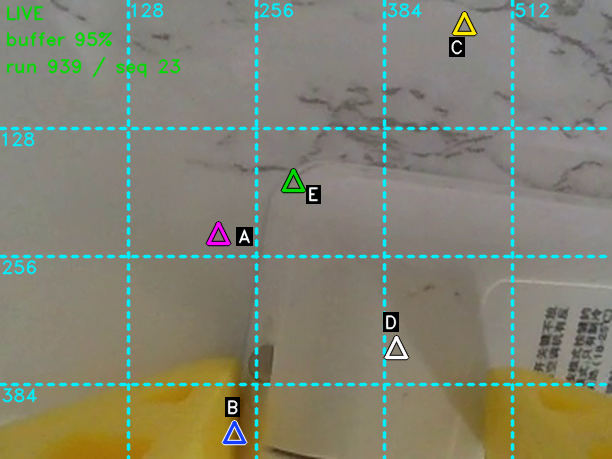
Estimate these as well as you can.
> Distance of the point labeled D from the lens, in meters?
0.084 m
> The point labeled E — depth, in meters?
0.089 m
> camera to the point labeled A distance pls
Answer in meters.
0.090 m
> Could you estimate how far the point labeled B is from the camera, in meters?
0.089 m
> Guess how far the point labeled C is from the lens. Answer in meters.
0.095 m
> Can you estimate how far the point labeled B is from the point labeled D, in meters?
0.024 m
